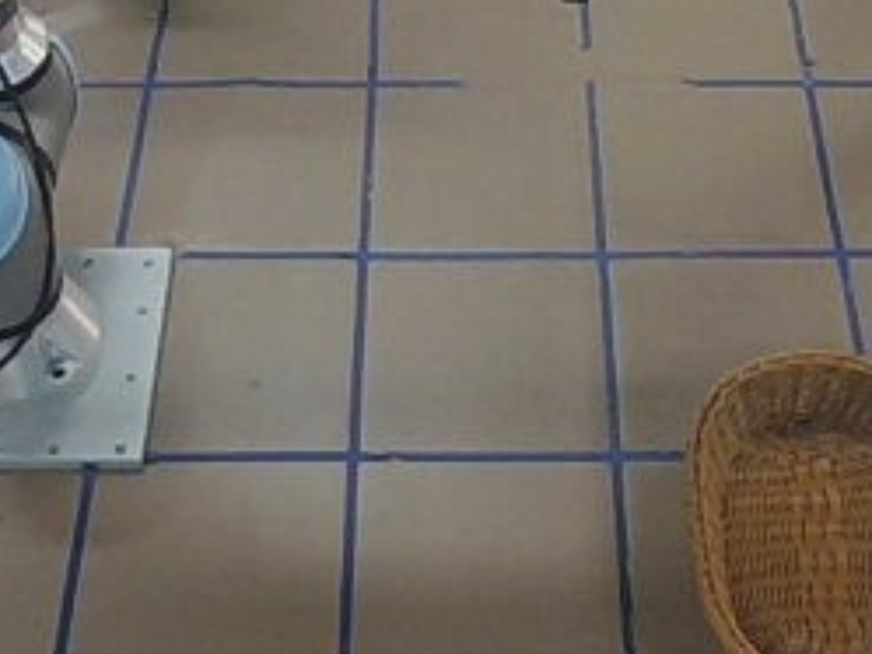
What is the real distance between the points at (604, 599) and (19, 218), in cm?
57.9
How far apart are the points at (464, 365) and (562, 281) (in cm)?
14.5
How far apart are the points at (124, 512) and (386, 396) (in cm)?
26.4
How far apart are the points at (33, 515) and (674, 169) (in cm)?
73.8
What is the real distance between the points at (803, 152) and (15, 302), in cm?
81.7
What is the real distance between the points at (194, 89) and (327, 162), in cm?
18.6
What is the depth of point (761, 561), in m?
1.108
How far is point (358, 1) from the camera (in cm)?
149.7
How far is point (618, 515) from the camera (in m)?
1.150
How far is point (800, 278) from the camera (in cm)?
128.4
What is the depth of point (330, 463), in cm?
118.2
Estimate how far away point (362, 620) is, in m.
1.101
